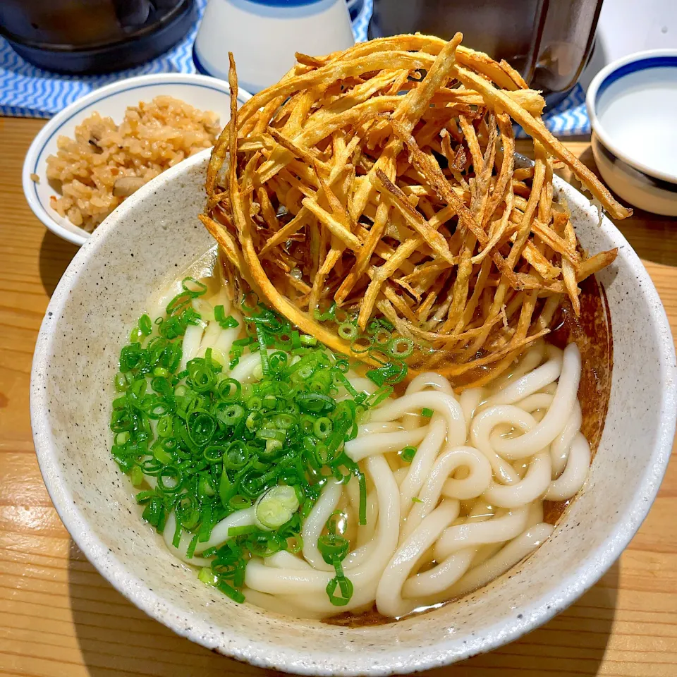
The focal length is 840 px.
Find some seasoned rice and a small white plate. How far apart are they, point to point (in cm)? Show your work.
Seasoned rice: pixel (124, 155), depth ≈ 33.0 cm
Small white plate: pixel (116, 111), depth ≈ 35.8 cm
Gap across the image ≈ 2.7 cm
Depth gap = 35.8 - 33.0 = 2.8 cm
Total distance = √(gap across the image² + depth gap²) = √(2.7² + 2.8²) = 3.9 cm
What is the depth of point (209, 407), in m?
0.247
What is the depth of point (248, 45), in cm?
35.5
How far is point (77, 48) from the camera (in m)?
0.382
